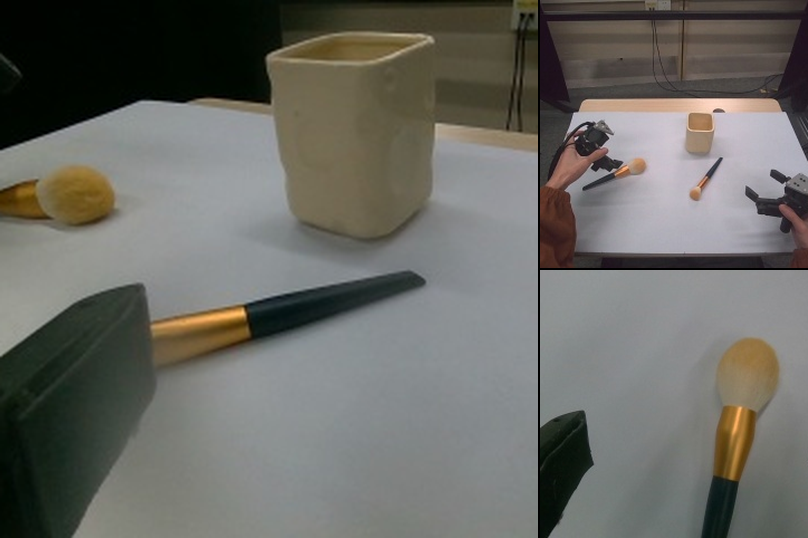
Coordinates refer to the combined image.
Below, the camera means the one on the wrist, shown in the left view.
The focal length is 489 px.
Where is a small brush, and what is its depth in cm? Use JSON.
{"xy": [305, 305], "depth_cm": 24.5}
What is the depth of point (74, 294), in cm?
28.8
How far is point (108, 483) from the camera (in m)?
0.180
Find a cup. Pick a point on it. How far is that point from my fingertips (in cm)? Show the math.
Where the fingertips would meet: pixel (380, 296), depth ≈ 11.2 cm
Cup: pixel (355, 128), depth ≈ 26.2 cm
Forward = object depth − fingertip depth = 26.2 − 11.2 = 15.0 cm
Right of the fingertips ≈ -0.2 cm
Down from the fingertips ≈ -8.1 cm
Straight-line distance = √(forward² + right² + down²) = √(15.0² + (-0.2)² + (-8.1)²) = 17.0 cm
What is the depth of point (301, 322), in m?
0.245
